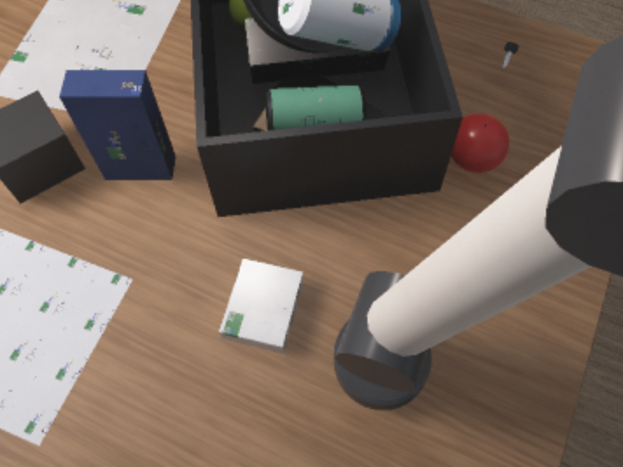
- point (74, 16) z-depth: 104.1 cm.
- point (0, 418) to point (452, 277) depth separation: 30.1 cm.
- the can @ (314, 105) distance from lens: 80.9 cm.
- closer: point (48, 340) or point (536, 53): Point (48, 340).
